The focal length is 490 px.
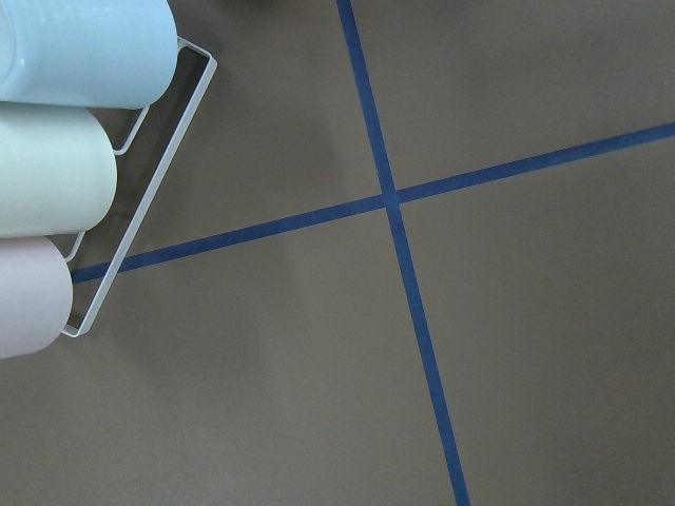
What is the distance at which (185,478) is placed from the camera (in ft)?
1.23

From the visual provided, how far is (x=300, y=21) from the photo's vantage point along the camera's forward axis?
354 mm

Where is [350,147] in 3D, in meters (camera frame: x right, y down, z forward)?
(0.009, -0.079, 0.358)

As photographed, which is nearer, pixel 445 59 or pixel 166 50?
pixel 166 50

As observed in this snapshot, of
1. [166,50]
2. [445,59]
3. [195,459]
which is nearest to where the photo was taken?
[166,50]

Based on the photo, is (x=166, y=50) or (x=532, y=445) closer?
(x=166, y=50)

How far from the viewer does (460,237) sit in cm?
35.8

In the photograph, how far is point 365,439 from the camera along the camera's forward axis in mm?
368

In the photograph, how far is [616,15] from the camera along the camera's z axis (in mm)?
345

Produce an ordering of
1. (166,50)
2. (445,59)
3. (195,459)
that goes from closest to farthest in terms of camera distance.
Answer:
(166,50) → (445,59) → (195,459)

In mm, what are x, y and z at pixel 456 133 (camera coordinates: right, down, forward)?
(85, -89, 354)

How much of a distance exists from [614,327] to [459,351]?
0.11m

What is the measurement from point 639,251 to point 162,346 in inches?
14.07

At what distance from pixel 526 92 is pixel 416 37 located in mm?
88

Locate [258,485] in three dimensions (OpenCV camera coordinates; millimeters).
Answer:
(-60, 175, 373)

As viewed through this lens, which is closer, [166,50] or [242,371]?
[166,50]

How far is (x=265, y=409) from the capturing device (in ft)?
1.22

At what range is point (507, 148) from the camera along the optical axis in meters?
0.35

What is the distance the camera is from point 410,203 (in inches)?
14.10

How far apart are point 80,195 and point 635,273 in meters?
0.37

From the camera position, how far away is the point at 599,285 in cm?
35.5

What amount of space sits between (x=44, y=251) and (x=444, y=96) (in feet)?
0.90

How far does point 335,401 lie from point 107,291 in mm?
191
